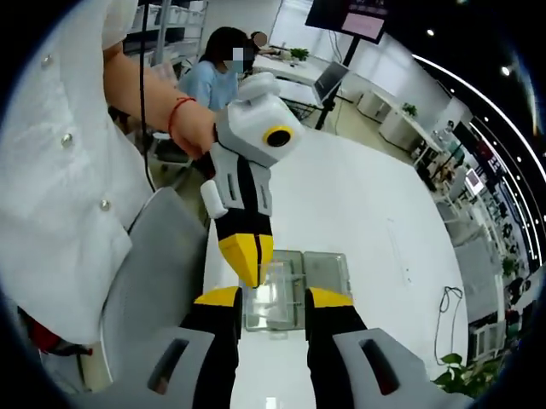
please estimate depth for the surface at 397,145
The distance from the camera to the surface at 397,145 comes out to 3.177 metres.

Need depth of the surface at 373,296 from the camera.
From where the picture was taken, the surface at 373,296 is about 0.381 metres away.

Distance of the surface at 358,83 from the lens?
The surface at 358,83 sits 3.569 metres from the camera.

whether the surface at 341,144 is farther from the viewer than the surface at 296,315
Yes

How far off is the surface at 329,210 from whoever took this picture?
Measured from the camera, the surface at 329,210 is 0.515 metres away.

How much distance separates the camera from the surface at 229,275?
The surface at 229,275 lies at roughly 0.344 metres from the camera.

